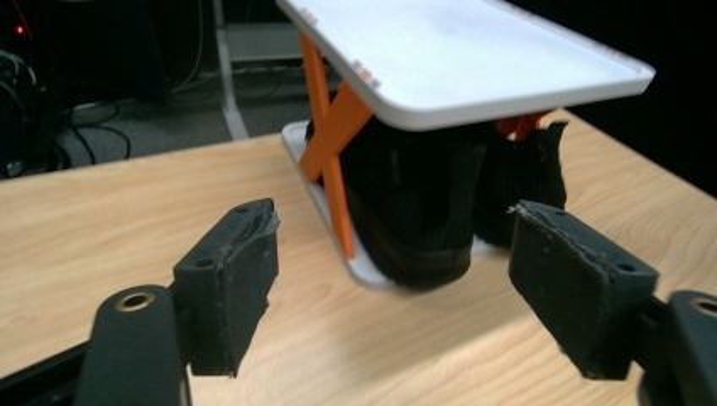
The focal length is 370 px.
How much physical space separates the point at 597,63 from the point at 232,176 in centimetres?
36.0

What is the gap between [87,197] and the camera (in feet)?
1.178

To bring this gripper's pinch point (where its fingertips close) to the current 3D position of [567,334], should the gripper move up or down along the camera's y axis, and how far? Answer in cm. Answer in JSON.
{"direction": "down", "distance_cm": 2.0}

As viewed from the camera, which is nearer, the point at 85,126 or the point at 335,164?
the point at 335,164

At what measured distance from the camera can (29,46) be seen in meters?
1.419

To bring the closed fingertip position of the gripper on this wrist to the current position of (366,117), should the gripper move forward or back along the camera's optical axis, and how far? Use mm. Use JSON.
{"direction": "forward", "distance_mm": 145}

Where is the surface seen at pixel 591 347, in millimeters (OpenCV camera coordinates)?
(45, 28, 70)

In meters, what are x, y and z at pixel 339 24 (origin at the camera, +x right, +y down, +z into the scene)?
(-0.016, -0.147, 0.301)

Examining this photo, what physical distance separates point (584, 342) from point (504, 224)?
275 millimetres

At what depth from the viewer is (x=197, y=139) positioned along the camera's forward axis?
153.9cm

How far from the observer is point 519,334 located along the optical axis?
0.301 m

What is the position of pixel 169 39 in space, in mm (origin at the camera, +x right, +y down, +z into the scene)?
(-855, -741, 1649)

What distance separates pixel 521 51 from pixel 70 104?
6.372 feet

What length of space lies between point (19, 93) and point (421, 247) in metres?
1.652

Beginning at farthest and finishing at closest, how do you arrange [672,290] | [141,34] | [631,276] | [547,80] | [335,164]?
[141,34]
[672,290]
[335,164]
[547,80]
[631,276]

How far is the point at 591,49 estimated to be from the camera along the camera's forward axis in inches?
12.62

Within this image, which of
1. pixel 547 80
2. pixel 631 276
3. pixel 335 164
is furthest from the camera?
pixel 335 164

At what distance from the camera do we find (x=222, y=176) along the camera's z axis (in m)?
0.402

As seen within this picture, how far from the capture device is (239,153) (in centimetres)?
43.7

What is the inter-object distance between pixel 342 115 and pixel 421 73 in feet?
0.223

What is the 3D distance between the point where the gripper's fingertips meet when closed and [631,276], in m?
0.063

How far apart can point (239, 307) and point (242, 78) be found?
7.015 feet

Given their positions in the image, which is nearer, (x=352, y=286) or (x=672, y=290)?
(x=352, y=286)

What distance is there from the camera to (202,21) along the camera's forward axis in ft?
5.248

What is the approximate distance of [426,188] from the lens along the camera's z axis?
11.95 inches

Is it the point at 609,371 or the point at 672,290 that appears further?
the point at 672,290

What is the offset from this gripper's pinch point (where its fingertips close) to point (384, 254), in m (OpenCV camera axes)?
(0.012, 0.035, 0.188)
